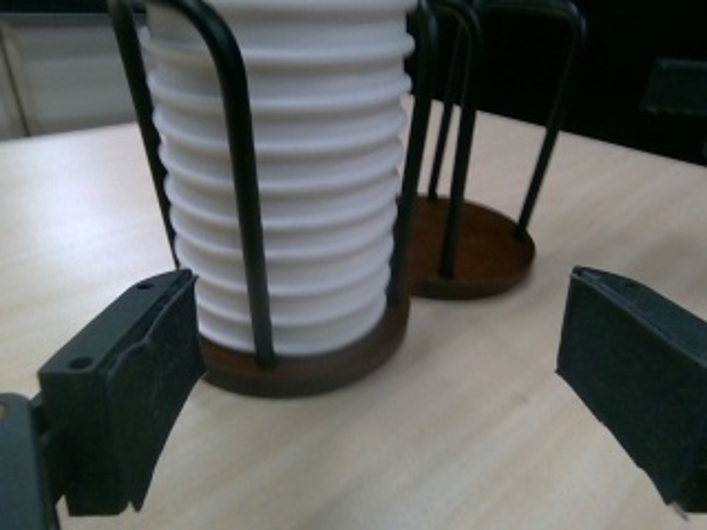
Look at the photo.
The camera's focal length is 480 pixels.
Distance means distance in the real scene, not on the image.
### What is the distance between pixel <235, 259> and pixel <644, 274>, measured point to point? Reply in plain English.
The estimated distance from pixel <644, 274> to pixel <235, 259> is 22.8cm.

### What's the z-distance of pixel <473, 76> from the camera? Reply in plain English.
The camera is separated from pixel <473, 76> by 18.6cm.

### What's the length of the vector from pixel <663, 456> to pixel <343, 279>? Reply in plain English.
The distance from pixel <663, 456> to pixel <343, 279> is 10.8cm.

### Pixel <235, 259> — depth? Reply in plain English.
The camera is separated from pixel <235, 259> by 15.6cm.

